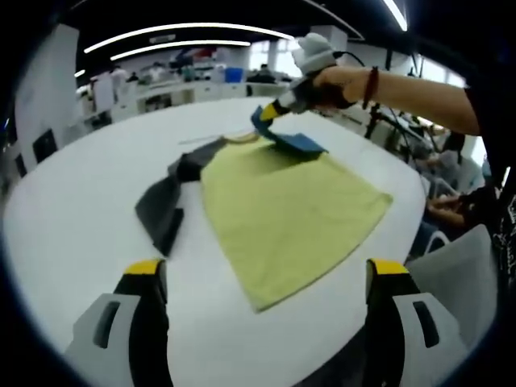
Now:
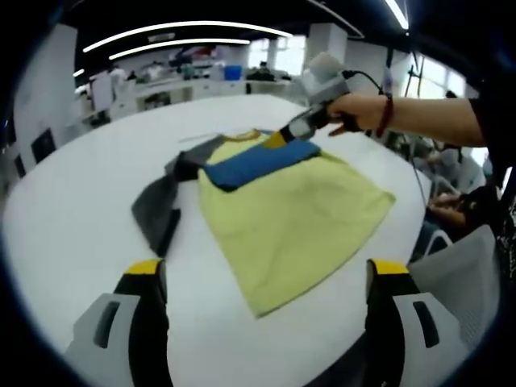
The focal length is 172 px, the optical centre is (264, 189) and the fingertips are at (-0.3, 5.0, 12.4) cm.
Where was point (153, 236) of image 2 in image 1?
[156, 235]
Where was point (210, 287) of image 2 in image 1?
[211, 284]
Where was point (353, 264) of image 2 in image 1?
[351, 263]
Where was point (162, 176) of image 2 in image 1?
[165, 177]
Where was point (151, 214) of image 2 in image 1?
[154, 213]
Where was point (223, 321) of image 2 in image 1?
[224, 316]
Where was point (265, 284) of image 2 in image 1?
[265, 281]
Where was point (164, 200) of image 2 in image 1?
[168, 200]
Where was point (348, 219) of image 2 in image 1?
[346, 219]
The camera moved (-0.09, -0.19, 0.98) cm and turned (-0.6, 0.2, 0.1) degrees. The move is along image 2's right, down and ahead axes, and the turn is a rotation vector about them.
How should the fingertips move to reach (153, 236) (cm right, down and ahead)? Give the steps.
In image 1: (156, 235)
Lens distortion: too large to triangulate
Estimated depth ≈ 18.9 cm
Right of the camera ≈ -15.0 cm
Down from the camera ≈ 6.3 cm
From the fingertips = (right, down, depth) - fingertips = (-15.0, 6.3, 18.9) - (-0.3, 5.0, 12.4) = (-14.7, 1.3, 6.5) cm
Would the fingertips close on that exact spot? no
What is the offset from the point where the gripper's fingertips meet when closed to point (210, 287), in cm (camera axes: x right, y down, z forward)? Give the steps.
In image 1: (211, 284)
Lens distortion: too large to triangulate
Estimated depth ≈ 16.6 cm
Right of the camera ≈ -6.2 cm
Down from the camera ≈ 11.2 cm
From the fingertips = (right, down, depth) - fingertips = (-6.2, 11.2, 16.6) - (-0.3, 5.0, 12.4) = (-5.9, 6.2, 4.2) cm
Would the fingertips close on that exact spot? no
